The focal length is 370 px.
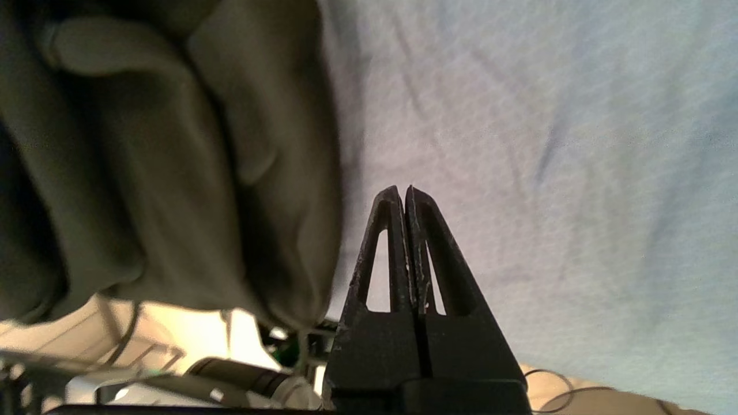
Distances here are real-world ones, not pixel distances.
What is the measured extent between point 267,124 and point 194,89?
0.048m

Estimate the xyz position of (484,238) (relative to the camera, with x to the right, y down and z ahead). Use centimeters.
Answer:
(7.4, 1.9, 23.8)

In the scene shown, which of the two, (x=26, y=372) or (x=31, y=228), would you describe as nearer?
(x=31, y=228)

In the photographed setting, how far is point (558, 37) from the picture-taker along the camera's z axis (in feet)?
0.602

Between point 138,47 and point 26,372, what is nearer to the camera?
point 138,47

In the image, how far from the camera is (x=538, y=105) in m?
0.198

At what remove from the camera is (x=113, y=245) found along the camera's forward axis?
0.267 m

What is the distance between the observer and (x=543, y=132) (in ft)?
0.664

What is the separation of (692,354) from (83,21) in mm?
403

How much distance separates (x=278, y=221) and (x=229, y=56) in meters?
0.107

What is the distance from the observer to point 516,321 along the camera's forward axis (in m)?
0.261

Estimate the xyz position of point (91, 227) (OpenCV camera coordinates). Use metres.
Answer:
(-0.193, 0.013, 0.255)

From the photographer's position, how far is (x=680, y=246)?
204 mm

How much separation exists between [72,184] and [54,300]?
117 mm

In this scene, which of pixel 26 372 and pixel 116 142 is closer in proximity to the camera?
pixel 116 142

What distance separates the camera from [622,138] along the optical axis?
0.192 m

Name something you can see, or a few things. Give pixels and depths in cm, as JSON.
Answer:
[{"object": "garment", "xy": [173, 161], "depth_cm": 23.9}]

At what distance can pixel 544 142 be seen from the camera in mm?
204
